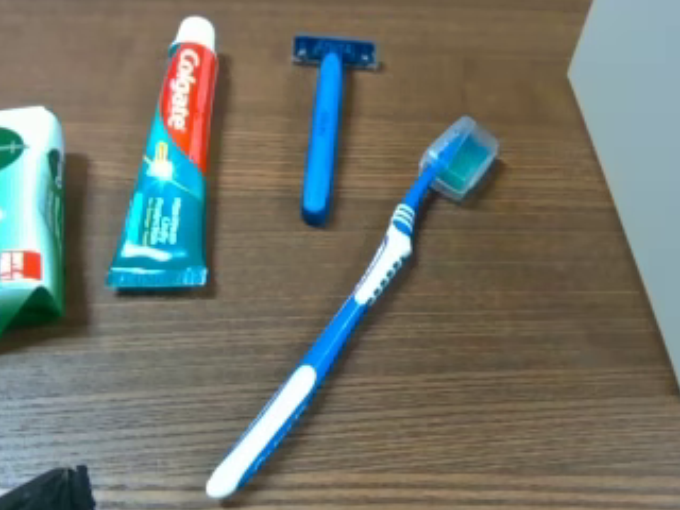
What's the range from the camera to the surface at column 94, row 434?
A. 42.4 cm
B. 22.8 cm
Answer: B. 22.8 cm
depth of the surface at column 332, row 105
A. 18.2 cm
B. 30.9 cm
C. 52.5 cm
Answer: B. 30.9 cm
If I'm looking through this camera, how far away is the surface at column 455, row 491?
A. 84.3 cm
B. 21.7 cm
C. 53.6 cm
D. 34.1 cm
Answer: B. 21.7 cm
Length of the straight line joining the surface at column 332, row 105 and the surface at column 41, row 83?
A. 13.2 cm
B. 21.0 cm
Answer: A. 13.2 cm
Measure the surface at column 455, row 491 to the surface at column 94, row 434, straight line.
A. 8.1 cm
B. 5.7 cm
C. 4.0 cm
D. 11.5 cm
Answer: D. 11.5 cm
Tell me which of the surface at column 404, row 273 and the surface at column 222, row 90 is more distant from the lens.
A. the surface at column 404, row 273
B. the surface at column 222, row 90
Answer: B. the surface at column 222, row 90
